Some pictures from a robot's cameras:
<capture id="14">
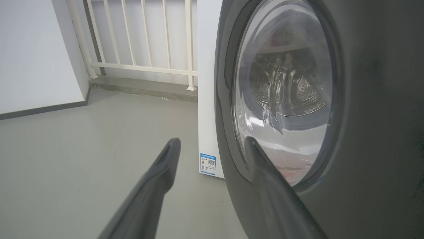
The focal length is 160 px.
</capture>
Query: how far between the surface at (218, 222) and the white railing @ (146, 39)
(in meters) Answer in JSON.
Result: {"result_m": 1.347}
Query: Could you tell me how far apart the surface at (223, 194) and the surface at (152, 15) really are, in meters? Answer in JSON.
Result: {"result_m": 1.285}
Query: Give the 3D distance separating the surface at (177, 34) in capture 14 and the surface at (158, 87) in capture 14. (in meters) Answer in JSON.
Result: {"result_m": 0.438}
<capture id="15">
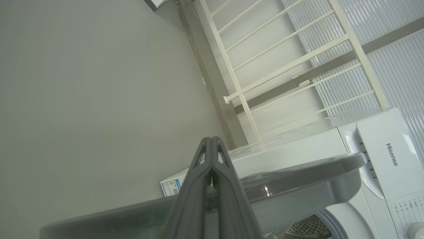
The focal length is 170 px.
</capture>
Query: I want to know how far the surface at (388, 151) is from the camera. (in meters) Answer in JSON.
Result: {"result_m": 0.325}
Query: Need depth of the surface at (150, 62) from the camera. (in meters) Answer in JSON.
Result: {"result_m": 0.897}
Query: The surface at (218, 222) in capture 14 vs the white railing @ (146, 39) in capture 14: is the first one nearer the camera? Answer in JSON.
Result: {"result": true}
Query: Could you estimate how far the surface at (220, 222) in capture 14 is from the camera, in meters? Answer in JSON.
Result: {"result_m": 0.553}
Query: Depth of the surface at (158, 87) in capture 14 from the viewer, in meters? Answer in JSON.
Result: {"result_m": 1.374}
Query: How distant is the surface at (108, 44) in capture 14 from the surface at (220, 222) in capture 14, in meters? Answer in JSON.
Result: {"result_m": 1.589}
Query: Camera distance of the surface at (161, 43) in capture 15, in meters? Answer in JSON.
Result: {"result_m": 1.030}
